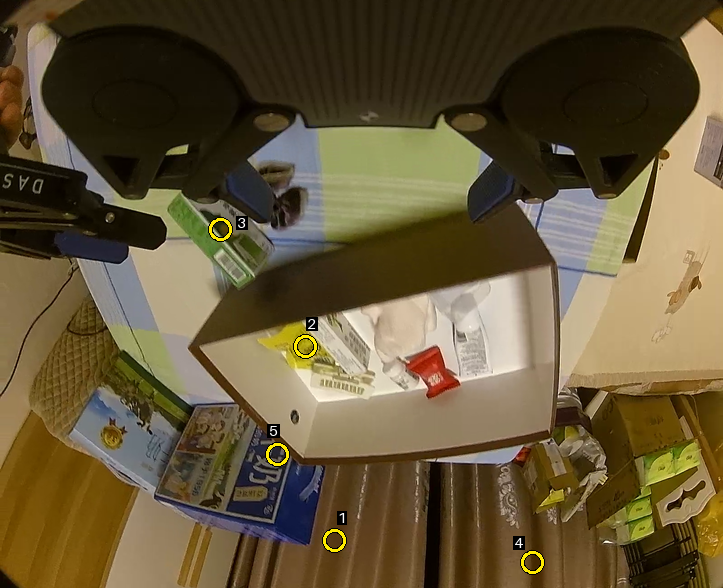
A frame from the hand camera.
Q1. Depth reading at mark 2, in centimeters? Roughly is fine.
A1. 42 centimetres

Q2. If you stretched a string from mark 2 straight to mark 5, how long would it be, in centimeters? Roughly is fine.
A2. 18 centimetres

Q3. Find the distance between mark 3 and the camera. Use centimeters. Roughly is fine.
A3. 30 centimetres

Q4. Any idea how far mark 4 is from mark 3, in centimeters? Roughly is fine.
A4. 173 centimetres

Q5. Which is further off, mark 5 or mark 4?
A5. Mark 4

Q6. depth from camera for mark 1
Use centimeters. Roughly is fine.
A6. 117 centimetres

